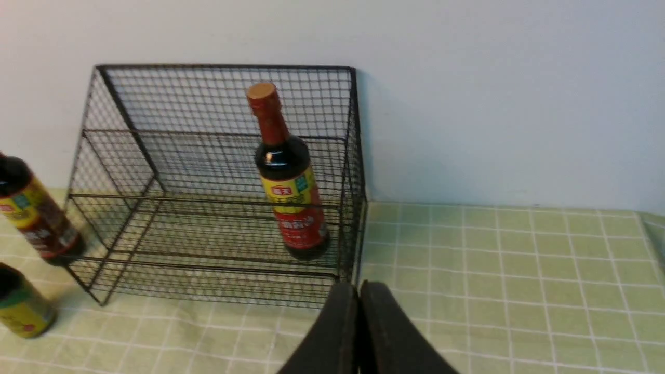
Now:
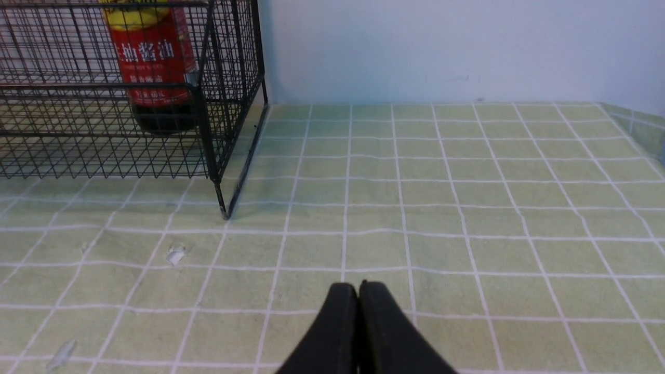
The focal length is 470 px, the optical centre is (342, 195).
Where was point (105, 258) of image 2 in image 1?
[278, 359]
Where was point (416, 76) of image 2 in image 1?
[485, 189]
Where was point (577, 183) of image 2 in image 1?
[601, 311]
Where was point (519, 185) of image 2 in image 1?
[555, 309]
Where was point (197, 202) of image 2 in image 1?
hidden
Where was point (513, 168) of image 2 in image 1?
[553, 290]
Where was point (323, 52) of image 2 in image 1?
[411, 173]
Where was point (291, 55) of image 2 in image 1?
[387, 174]
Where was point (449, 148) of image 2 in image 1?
[507, 264]
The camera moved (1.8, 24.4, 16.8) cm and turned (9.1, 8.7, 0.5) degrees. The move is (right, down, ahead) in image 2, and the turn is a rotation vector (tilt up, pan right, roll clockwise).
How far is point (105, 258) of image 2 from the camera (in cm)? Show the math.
In image 1: (278, 359)
Lens distortion: small
Corrected for the turn = (278, 359) rotated by (-9.1, -8.7, -0.5) degrees = (197, 457)
Shift in y = 457 − 258 = 199 px
Pixels from centre = 457 − 195 = 262 px
Depth = (focal length × move down − pixels from centre × move ahead) ÷ shift = (470 × 24.4 − 262 × 16.8) ÷ 199 = (11468 − 4401.6) ÷ 199 = 7066.4 ÷ 199 = 35.5 cm
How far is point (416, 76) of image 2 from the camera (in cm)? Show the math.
In image 1: (485, 189)
Lens distortion: small
Corrected for the turn = (485, 189) rotated by (-9.1, -8.7, -0.5) degrees = (411, 262)
Shift in y = 262 − 76 = 186 px
Pixels from centre = 262 − 195 = 67 px
Depth = (focal length × move down − pixels from centre × move ahead) ÷ shift = (470 × 24.4 − 67 × 16.8) ÷ 186 = (11468 − 1125.6) ÷ 186 = 10342.4 ÷ 186 = 55.6 cm
